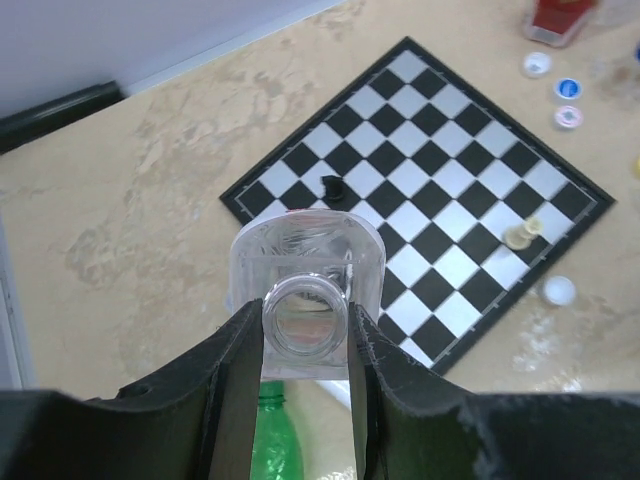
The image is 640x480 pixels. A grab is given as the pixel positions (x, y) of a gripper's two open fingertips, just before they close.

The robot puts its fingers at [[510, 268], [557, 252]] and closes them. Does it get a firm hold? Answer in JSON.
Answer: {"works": false, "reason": "misses"}

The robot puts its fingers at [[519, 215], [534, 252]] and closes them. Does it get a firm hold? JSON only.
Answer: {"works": true}

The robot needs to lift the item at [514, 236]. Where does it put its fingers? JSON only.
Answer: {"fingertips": [[495, 226], [550, 241]]}

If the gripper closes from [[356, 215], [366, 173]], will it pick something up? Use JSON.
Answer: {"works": false, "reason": "misses"}

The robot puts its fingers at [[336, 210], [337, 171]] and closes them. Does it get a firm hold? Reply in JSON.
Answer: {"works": true}

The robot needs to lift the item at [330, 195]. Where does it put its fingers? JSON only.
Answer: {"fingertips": [[329, 212], [337, 169]]}

